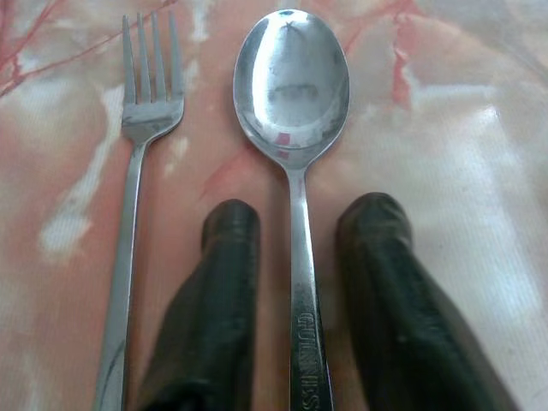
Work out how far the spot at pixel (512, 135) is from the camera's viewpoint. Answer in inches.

Approx. 4.6 in

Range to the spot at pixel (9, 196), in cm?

Approx. 11.8 cm

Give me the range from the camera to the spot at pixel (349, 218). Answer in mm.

Approx. 97 mm

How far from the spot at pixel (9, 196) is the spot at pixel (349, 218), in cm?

Approx. 11.3 cm

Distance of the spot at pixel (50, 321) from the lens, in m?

Approx. 0.098 m

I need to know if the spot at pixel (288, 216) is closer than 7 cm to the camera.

Nope

